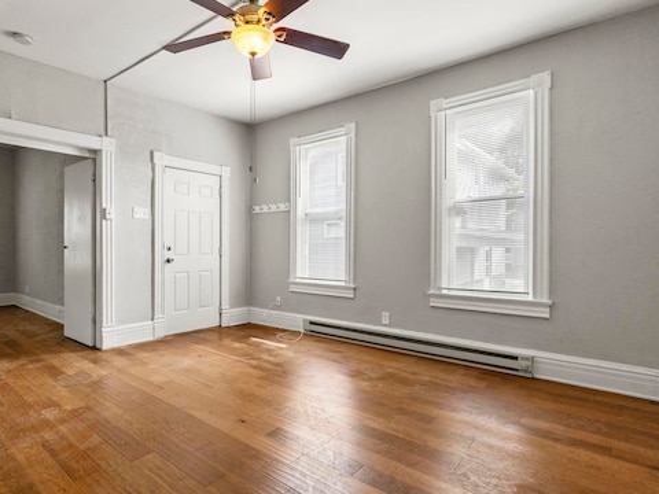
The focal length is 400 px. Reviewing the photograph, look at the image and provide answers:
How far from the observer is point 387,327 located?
176 inches

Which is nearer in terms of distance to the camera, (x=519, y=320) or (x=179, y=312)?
(x=519, y=320)

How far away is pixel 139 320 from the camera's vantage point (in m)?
4.51

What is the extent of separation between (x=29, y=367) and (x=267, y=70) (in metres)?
3.39

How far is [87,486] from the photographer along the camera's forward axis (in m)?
1.78

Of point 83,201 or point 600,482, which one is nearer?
point 600,482

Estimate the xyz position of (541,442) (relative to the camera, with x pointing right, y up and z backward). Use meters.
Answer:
(1.20, -1.12, -2.40)

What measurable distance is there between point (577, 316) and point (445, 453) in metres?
1.89

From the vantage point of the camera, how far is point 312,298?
5.15m

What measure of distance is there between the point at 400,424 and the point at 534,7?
3.11 m

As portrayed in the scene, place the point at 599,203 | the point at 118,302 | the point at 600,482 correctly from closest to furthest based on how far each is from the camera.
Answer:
1. the point at 600,482
2. the point at 599,203
3. the point at 118,302

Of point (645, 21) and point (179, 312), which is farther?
point (179, 312)

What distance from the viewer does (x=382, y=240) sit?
4.54 m

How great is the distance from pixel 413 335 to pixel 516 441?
1871 millimetres

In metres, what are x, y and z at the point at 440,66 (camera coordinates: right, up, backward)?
(1.07, 1.78, -4.06)

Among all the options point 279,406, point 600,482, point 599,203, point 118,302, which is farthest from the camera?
point 118,302

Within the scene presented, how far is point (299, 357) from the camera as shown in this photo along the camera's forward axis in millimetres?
4047

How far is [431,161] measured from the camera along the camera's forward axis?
4.16 metres

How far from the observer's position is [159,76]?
13.4ft

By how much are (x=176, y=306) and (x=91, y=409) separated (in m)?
2.35

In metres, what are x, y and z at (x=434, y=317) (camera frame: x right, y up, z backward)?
(1.04, -0.72, -4.16)

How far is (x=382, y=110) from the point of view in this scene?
4.52m

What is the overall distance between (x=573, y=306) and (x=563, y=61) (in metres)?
2.01
